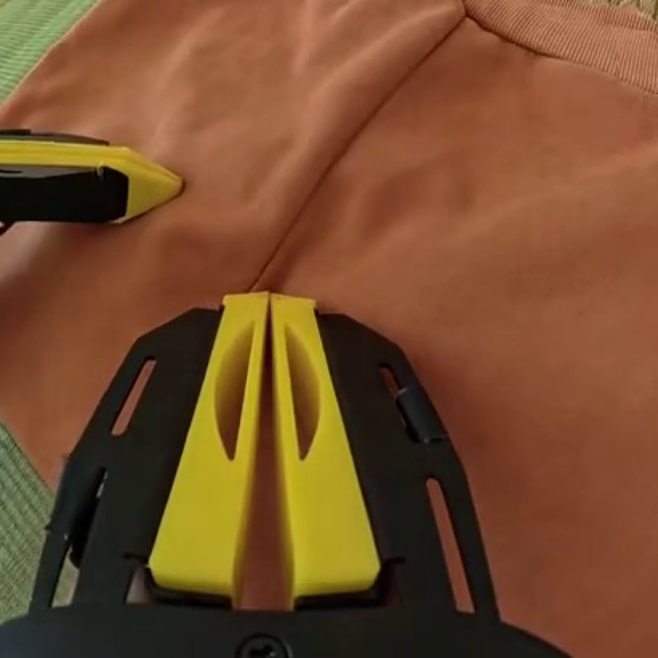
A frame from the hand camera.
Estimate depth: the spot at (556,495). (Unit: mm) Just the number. 145
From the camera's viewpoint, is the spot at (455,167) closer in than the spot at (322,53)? Yes
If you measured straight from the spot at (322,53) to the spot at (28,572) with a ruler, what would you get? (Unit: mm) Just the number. 322
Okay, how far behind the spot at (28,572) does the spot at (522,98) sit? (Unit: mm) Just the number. 43
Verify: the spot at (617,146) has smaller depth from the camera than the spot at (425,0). Yes
